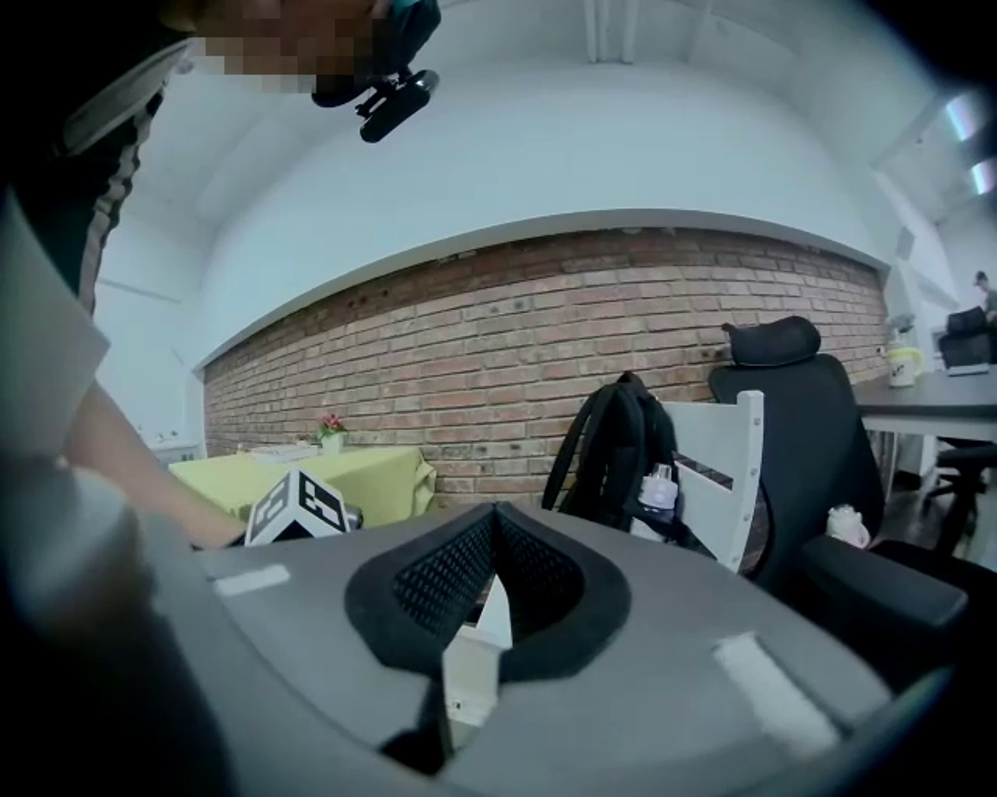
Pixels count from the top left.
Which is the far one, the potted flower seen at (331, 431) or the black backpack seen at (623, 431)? The potted flower
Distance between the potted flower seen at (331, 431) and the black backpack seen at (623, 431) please 0.904 m
